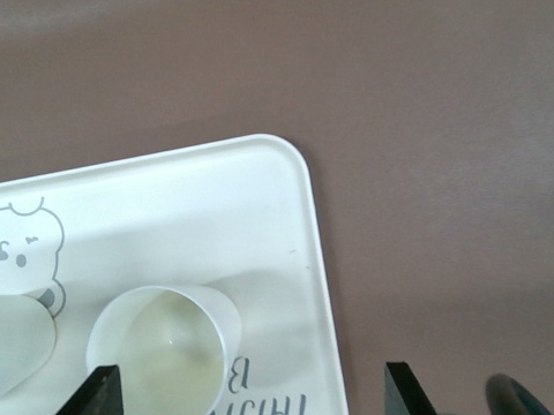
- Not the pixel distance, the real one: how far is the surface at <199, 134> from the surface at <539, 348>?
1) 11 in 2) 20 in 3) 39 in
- 1)
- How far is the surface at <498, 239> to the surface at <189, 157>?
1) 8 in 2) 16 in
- 1)
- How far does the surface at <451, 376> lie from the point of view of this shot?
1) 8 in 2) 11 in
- 2)
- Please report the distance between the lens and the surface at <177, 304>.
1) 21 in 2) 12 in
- 2)
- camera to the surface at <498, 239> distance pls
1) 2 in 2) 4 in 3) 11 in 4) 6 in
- 3)
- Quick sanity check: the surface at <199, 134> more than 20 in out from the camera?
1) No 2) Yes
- 1)
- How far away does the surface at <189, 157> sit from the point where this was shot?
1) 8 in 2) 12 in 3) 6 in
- 2)
